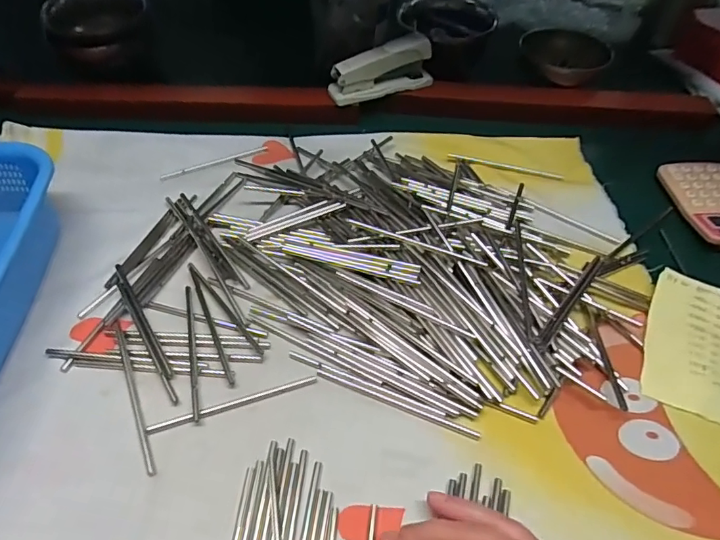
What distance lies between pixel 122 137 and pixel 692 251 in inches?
23.16

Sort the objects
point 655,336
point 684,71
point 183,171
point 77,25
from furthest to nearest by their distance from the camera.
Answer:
point 684,71 > point 77,25 > point 183,171 > point 655,336

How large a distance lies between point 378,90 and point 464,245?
24.1cm

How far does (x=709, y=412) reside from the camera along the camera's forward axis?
36.0cm

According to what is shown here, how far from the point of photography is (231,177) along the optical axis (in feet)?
1.64

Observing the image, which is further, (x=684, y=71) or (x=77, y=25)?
(x=684, y=71)

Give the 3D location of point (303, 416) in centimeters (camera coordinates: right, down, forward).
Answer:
(-4.0, 10.3, 34.2)

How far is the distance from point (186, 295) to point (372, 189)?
20.0cm

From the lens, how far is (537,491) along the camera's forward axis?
1.037 ft

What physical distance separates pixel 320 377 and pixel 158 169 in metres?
0.30

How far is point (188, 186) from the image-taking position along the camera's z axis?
0.49 meters

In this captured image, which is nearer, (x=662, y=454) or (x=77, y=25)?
(x=662, y=454)

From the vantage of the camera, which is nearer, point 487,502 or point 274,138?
point 487,502

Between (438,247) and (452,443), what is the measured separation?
0.17 meters

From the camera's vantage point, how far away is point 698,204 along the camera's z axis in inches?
19.32

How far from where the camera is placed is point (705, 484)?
13.01 inches

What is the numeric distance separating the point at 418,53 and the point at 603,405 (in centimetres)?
40.9

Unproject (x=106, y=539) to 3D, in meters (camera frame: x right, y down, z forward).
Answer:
(-0.151, 0.160, 0.285)

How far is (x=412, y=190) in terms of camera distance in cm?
48.2

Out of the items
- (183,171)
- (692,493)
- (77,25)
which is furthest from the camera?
(77,25)

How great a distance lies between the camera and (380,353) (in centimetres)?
37.5

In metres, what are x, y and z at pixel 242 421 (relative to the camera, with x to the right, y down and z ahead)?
(-0.082, 0.105, 0.337)

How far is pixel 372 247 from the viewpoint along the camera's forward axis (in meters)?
0.43
